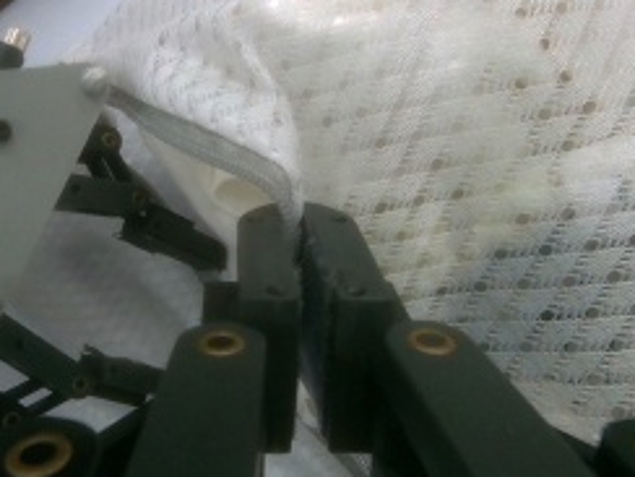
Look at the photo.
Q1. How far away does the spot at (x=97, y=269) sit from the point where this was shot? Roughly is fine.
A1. Roughly 23 centimeters.

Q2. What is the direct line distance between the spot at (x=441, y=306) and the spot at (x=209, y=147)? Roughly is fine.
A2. roughly 7 centimeters

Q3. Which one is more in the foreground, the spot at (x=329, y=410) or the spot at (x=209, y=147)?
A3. Closer: the spot at (x=329, y=410)

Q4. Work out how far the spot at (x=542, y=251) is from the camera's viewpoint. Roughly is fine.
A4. It's about 13 centimeters away.

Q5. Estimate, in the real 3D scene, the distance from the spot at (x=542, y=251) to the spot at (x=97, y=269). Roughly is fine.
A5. Approximately 18 centimeters.

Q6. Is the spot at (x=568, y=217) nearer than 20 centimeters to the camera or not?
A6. Yes

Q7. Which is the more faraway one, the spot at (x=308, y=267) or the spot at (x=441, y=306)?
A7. The spot at (x=441, y=306) is the farther one.

